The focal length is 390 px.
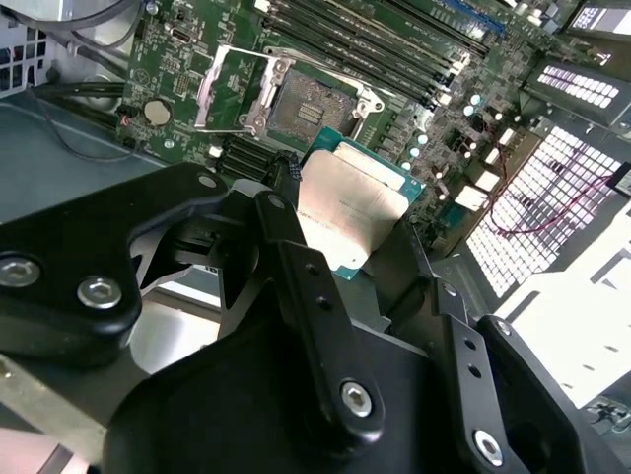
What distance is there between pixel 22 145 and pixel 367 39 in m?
0.262

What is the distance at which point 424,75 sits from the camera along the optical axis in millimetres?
300

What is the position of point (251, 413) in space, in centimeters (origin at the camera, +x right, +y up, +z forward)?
(-1.0, -2.8, 6.2)

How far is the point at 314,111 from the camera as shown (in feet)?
1.039

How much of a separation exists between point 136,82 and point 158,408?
1.029 ft

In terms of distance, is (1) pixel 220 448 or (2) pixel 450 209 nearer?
(1) pixel 220 448

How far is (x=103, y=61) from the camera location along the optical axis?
31.3 cm

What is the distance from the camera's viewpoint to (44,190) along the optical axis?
250mm

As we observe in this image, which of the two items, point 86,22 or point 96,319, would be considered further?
point 86,22

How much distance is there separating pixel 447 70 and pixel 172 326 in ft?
1.193

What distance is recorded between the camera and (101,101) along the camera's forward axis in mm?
332

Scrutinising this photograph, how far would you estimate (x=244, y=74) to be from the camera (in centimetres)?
30.4

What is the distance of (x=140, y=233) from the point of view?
0.270ft

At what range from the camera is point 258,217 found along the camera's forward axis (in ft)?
0.343

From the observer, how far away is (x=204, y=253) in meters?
0.110

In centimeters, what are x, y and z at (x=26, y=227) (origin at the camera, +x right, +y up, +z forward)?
(-5.3, 0.1, 7.1)

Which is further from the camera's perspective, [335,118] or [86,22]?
[335,118]

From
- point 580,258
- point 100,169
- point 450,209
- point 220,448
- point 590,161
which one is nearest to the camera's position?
point 220,448

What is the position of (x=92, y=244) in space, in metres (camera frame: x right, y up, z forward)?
(-0.042, -0.002, 0.073)

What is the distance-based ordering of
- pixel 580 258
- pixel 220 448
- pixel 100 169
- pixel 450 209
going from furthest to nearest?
pixel 450 209
pixel 100 169
pixel 580 258
pixel 220 448

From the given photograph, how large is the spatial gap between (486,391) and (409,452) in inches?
0.96

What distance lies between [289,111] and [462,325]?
254 mm

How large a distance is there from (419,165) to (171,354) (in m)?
0.310
